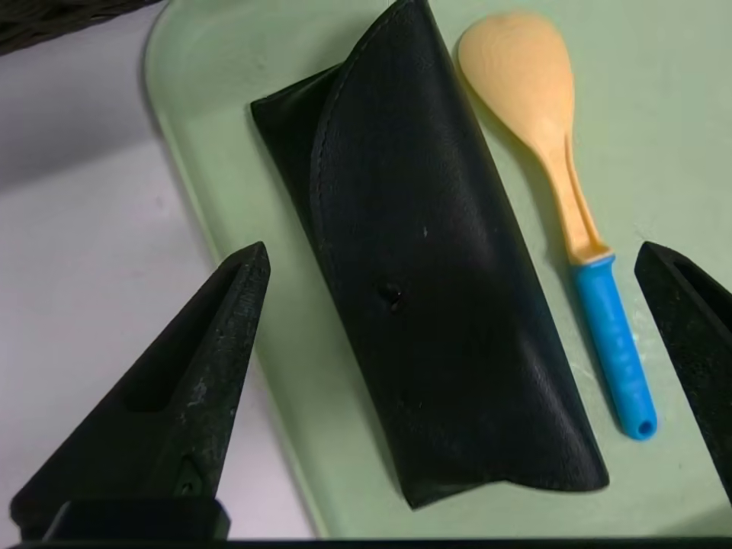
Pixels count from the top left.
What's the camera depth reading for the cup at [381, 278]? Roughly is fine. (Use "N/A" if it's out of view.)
N/A
Point to the case. (Use "N/A" if it's out of view.)
[428, 306]
